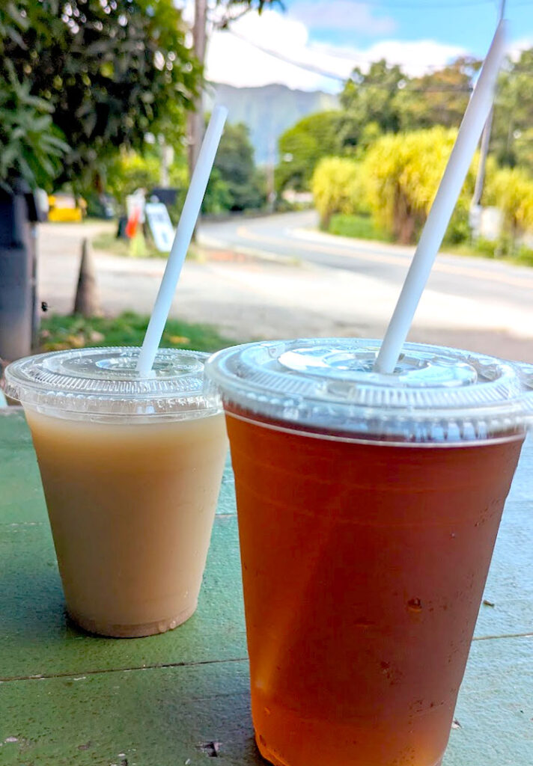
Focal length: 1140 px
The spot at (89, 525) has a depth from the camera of 19 in.
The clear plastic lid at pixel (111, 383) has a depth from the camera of 19 in.
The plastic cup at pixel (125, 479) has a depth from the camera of 19 in.
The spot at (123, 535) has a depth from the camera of 19 in.
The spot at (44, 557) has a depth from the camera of 21 in.
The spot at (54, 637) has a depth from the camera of 19 in.
